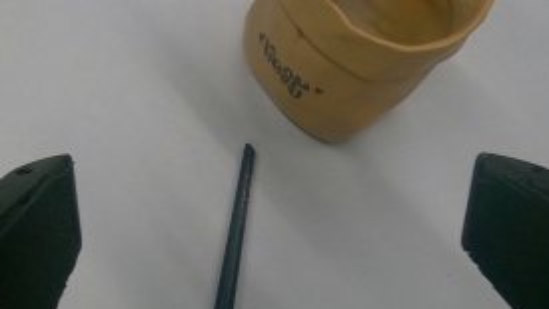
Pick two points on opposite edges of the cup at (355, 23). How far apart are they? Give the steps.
Physical size ≈ 9.3 cm
Opposite edges: (246, 23), (480, 23)
Apparent size = 480 - 246 = 234 px
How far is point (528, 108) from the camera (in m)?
0.230
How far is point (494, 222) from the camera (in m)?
0.083
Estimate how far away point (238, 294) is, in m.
0.179
